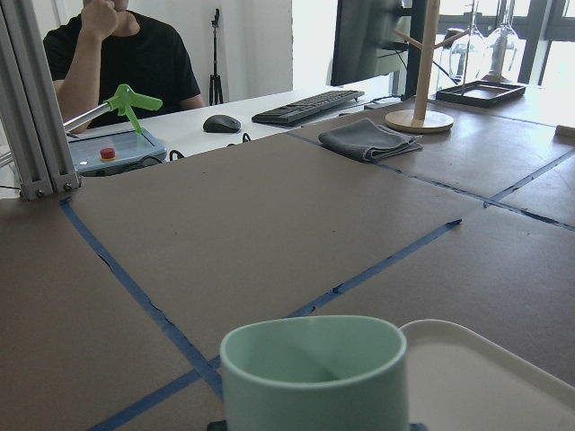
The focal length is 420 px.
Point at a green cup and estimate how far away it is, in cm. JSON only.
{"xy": [314, 373], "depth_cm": 17.2}
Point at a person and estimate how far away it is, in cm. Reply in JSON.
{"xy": [127, 54], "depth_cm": 131.7}
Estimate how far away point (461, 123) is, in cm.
81.6
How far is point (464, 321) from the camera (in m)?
0.32
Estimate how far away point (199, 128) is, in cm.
118.9
